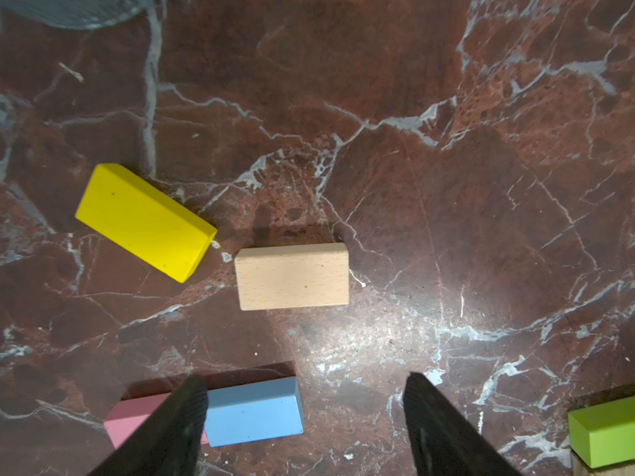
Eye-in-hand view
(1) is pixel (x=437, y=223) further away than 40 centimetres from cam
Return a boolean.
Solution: False
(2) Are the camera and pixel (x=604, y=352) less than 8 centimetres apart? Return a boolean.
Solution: False
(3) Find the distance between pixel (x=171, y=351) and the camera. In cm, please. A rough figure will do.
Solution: 16 centimetres.
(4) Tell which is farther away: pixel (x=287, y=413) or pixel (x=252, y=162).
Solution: Pixel (x=287, y=413).
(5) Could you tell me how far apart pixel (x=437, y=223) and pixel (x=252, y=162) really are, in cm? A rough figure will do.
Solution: 11 centimetres.
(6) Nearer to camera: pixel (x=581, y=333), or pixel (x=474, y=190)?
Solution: Pixel (x=474, y=190).
